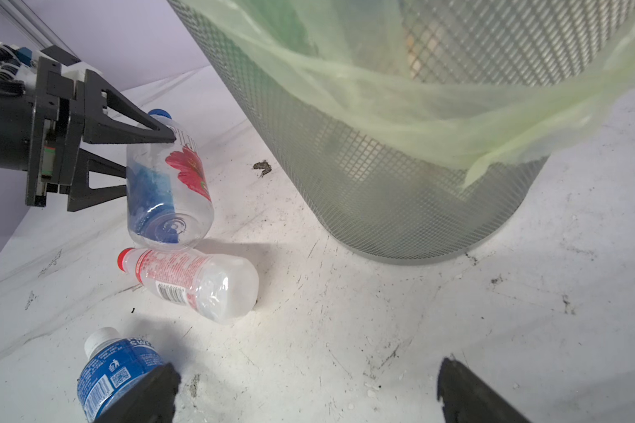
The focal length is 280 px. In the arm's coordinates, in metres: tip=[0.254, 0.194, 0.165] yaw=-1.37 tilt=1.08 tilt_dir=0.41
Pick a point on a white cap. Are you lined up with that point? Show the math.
White cap: at (106, 334)
Spot straight below the gripper: (377, 400)
Gap right in the picture ≈ -0.252 m
Gap up in the picture ≈ 0.050 m
Picture right, in the arm's axes = (cos(yaw), sin(yaw)) = (cos(-1.37), sin(-1.37)) = (0.199, -0.980)
Picture up, in the arm's axes = (-sin(yaw), cos(yaw)) = (0.980, 0.199)
Move = gap right × picture right + gap up × picture up = -0.252 × (0.199, -0.980) + 0.050 × (0.980, 0.199) = (-0.001, 0.257) m
Target = tip + move = (0.254, 0.194) + (-0.001, 0.257) = (0.253, 0.451) m
Length of the move = √((-0.001)² + 0.257²) = 0.257 m
Lined up (within 0.02 m)? 0.257 ≥ 0.02, so no
